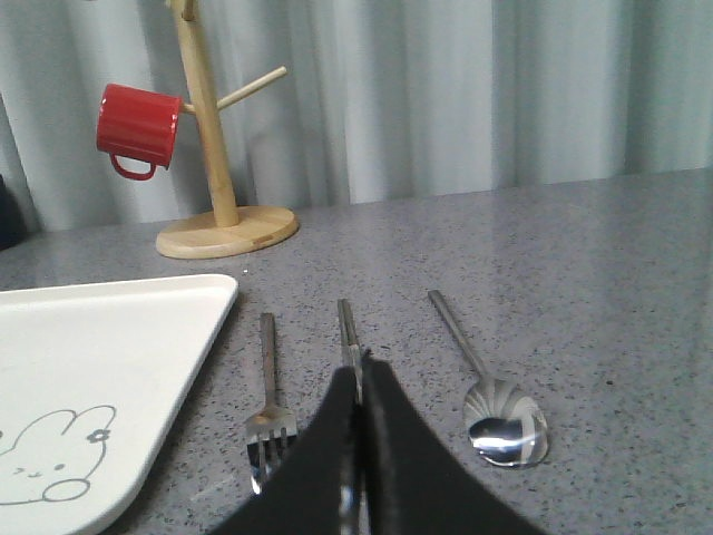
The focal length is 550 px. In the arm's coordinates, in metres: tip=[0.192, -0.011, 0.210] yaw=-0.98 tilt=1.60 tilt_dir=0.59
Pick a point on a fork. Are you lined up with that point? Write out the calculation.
Fork: pixel (271, 428)
Spot straight below the gripper: below the picture
Gap right in the picture ~ -0.053 m
Gap up in the picture ~ 0.113 m
Picture right, in the arm's axes = (cos(yaw), sin(yaw)) = (cos(-0.98), sin(-0.98)) = (0.557, -0.830)
Picture up, in the arm's axes = (-sin(yaw), cos(yaw)) = (0.830, 0.557)
Move = gap right * picture right + gap up * picture up = -0.053 * (0.557, -0.830) + 0.113 * (0.830, 0.557) = (0.064, 0.107) m
Goal = tip + move = (0.192, -0.011) + (0.064, 0.107) = (0.256, 0.096) m
Distance to move = sqrt(0.064**2 + 0.107**2) = 0.125 m
Lined up (within 0.02 m)? 0.125 >= 0.02, so no
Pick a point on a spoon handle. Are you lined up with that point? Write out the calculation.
Spoon handle: pixel (435, 294)
Spot straight below the gripper: below the picture
Gap right in the picture ~ 0.042 m
Gap up in the picture ~ 0.268 m
Picture right, in the arm's axes = (cos(yaw), sin(yaw)) = (cos(-0.98), sin(-0.98)) = (0.557, -0.830)
Picture up, in the arm's axes = (-sin(yaw), cos(yaw)) = (0.830, 0.557)
Move = gap right * picture right + gap up * picture up = 0.042 * (0.557, -0.830) + 0.268 * (0.830, 0.557) = (0.246, 0.114) m
Goal = tip + move = (0.192, -0.011) + (0.246, 0.114) = (0.438, 0.103) m
Distance to move = sqrt(0.246**2 + 0.114**2) = 0.271 m
Lined up (within 0.02 m)? 0.271 >= 0.02, so no
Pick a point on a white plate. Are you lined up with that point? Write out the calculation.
White plate: pixel (103, 359)
Spot straight below the gripper: below the picture
Gap right in the picture ~ -0.182 m
Gap up in the picture ~ 0.216 m
Picture right, in the arm's axes = (cos(yaw), sin(yaw)) = (cos(-0.98), sin(-0.98)) = (0.557, -0.830)
Picture up, in the arm's axes = (-sin(yaw), cos(yaw)) = (0.830, 0.557)
Move = gap right * picture right + gap up * picture up = -0.182 * (0.557, -0.830) + 0.216 * (0.830, 0.557) = (0.078, 0.271) m
Goal = tip + move = (0.192, -0.011) + (0.078, 0.271) = (0.270, 0.260) m
Distance to move = sqrt(0.078**2 + 0.271**2) = 0.282 m
Lined up (within 0.02 m)? 0.282 >= 0.02, so no
